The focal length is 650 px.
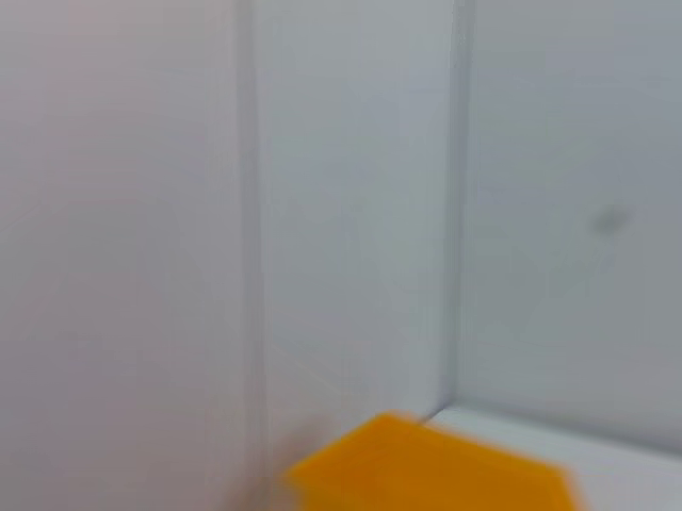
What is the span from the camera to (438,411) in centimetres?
90.5

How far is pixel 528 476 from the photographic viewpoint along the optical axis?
21.79 inches

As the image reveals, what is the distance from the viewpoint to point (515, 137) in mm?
838

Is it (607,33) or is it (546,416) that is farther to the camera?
(546,416)

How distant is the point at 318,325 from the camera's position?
66.5cm

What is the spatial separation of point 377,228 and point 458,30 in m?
0.29

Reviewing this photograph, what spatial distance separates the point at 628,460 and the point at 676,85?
1.398 feet

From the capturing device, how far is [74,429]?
1.488 ft

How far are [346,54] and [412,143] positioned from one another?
16.1 cm

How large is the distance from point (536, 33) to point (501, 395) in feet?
1.59

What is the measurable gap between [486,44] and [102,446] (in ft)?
2.15

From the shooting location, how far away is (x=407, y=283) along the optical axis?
2.629 feet

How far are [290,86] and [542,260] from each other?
0.44 meters

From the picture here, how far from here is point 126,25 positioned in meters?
0.45

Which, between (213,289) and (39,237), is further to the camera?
(213,289)

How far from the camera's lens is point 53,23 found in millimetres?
406

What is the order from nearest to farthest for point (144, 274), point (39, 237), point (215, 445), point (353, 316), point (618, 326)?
1. point (39, 237)
2. point (144, 274)
3. point (215, 445)
4. point (353, 316)
5. point (618, 326)

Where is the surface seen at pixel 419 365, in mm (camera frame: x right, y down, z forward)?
(112, 141, 850)

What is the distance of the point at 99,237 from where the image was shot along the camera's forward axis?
0.45 meters

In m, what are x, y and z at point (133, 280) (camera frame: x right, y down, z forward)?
(-0.147, 0.017, 0.480)

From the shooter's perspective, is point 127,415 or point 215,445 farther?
point 215,445

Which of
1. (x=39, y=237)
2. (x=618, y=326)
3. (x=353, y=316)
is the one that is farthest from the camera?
(x=618, y=326)

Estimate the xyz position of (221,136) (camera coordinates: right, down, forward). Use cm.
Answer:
(-9.2, -9.9, 52.9)
